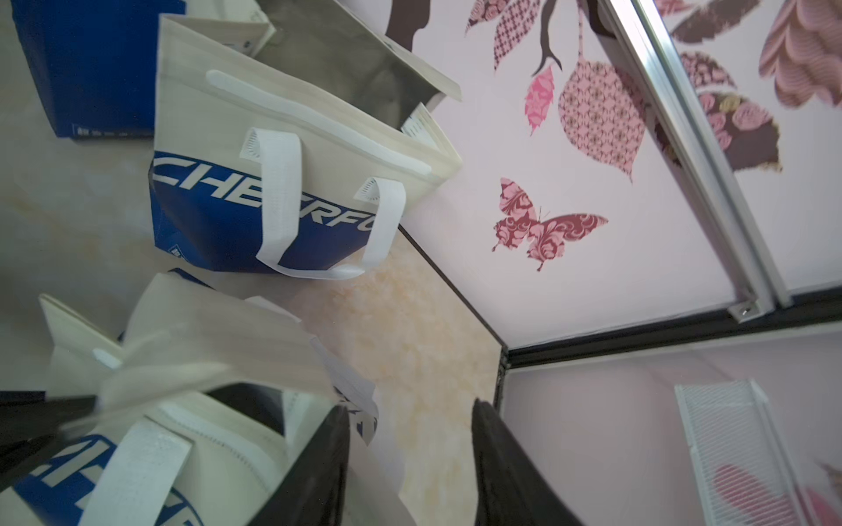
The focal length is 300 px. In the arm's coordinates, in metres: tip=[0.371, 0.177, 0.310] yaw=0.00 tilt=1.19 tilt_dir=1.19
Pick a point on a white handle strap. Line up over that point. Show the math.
White handle strap: pixel (136, 481)
Going straight down, the gripper lands at: (197, 441)
Error right in the image ≈ -0.051 m
Error up in the image ≈ -0.020 m
Image right, in the arm's axes = (cos(yaw), sin(yaw)) = (cos(0.00), sin(0.00)) = (1.000, 0.000)
Image up, in the arm's axes = (-sin(yaw), cos(yaw)) = (0.000, 1.000)
Move = error right × image right + error up × image up = -0.051 × (1.000, 0.000) + (-0.020) × (0.000, 1.000) = (-0.051, -0.020) m
Goal = tip + move = (0.371, 0.177) + (-0.051, -0.020) = (0.320, 0.157) m
Distance to move = √((-0.051)² + (-0.020)²) = 0.055 m
Lined up before the move (within 0.02 m)? 0.055 ≥ 0.02, so no
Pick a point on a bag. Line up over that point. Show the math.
Bag: pixel (279, 168)
Going straight down, the gripper lands at: (197, 441)
Error right in the image ≈ -0.046 m, ignoring height (the point only appears right of the landing spot because of the viewpoint)
Error up in the image ≈ 0.136 m
Image right, in the arm's axes = (cos(yaw), sin(yaw)) = (cos(0.00), sin(0.00)) = (1.000, 0.000)
Image up, in the arm's axes = (-sin(yaw), cos(yaw)) = (0.000, 1.000)
Move = error right × image right + error up × image up = -0.046 × (1.000, 0.000) + 0.136 × (0.000, 1.000) = (-0.046, 0.136) m
Goal = tip + move = (0.371, 0.177) + (-0.046, 0.136) = (0.325, 0.313) m
Distance to move = √((-0.046)² + 0.136²) = 0.144 m
Lined up before the move (within 0.02 m)? 0.144 ≥ 0.02, so no
